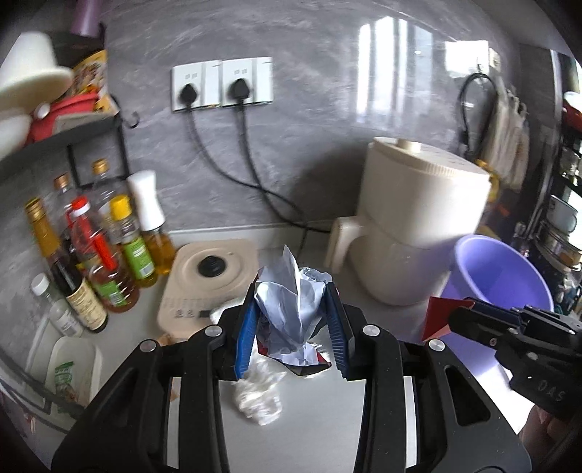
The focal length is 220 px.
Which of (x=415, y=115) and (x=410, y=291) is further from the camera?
(x=415, y=115)

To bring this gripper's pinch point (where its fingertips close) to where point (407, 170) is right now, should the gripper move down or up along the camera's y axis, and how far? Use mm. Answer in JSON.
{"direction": "up", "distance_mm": 115}

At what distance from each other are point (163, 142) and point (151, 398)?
42.1cm

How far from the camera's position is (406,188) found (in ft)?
0.849

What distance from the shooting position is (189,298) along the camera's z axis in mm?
331

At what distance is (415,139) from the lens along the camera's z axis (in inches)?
16.54

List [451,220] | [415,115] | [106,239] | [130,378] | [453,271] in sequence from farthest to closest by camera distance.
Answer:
[415,115]
[106,239]
[451,220]
[453,271]
[130,378]

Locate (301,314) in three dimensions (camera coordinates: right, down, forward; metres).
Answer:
(0.005, 0.037, 0.098)

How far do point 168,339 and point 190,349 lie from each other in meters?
0.261

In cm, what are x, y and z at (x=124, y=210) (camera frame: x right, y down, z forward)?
(-27.5, -3.9, 29.7)

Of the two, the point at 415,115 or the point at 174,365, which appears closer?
the point at 174,365

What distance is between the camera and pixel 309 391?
0.239 m

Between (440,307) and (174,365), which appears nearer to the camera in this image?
(174,365)

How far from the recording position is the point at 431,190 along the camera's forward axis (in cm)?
23.6

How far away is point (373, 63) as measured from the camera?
0.319 meters

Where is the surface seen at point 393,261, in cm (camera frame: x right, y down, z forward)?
(15.6, 4.3, 31.4)

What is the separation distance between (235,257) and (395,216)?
297mm

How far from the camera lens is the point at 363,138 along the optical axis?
0.408m

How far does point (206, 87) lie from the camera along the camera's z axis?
0.301 meters

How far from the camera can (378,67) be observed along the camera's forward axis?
32.4 cm

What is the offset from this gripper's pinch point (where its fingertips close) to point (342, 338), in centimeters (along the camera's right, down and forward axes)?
(2.0, 0.5, -5.4)

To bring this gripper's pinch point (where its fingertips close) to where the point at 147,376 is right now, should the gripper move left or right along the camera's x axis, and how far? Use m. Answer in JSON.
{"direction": "left", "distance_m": 0.046}

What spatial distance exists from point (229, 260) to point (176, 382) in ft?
0.800

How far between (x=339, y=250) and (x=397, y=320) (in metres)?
0.161

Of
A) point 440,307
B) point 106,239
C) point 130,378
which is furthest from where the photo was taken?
point 106,239

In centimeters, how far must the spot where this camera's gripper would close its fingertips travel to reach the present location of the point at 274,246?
36.7

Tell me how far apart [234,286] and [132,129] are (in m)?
0.356
